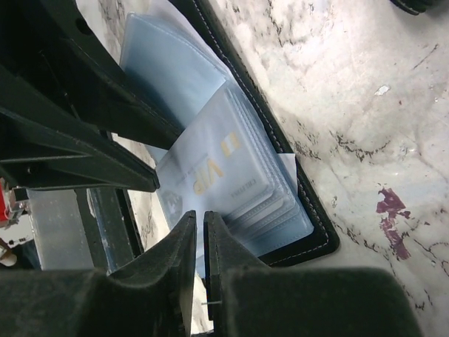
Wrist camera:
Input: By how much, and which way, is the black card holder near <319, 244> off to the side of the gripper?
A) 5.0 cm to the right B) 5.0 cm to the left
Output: A
